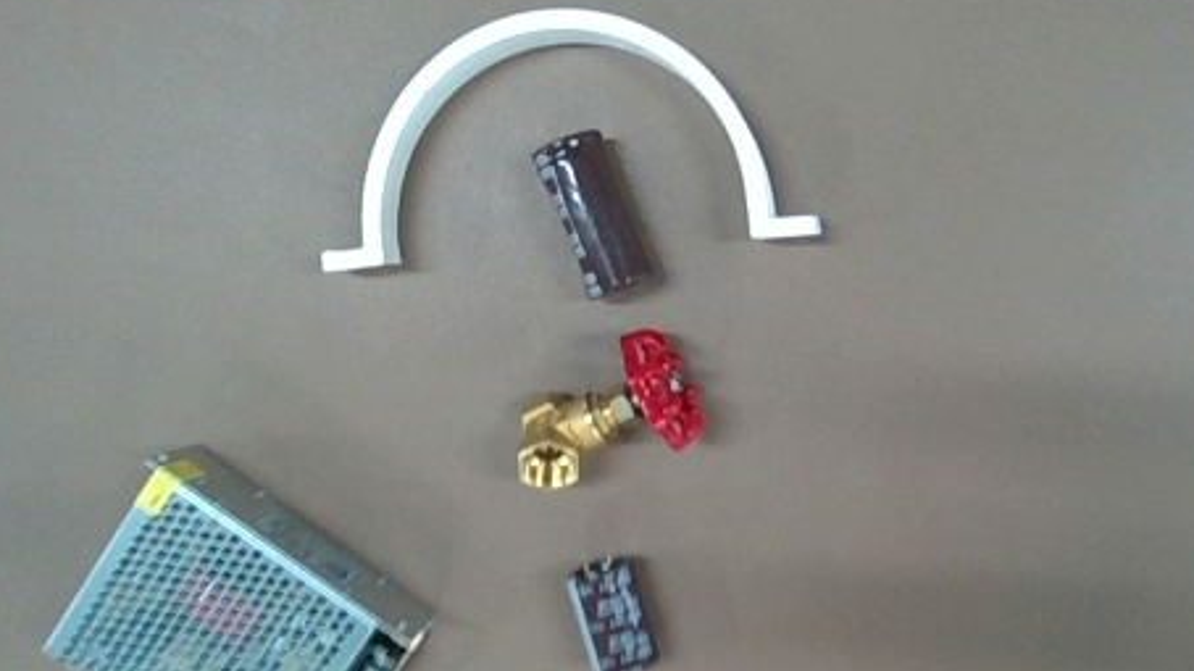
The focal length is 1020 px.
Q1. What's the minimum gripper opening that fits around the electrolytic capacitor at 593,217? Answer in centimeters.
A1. 2.7 centimetres.

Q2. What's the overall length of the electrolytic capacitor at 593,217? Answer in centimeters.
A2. 6.2 centimetres.

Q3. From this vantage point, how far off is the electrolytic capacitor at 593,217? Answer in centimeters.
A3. 39.5 centimetres.

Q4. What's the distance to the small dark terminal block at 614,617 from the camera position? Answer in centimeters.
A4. 43.1 centimetres.

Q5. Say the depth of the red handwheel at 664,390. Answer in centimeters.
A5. 39.4 centimetres.

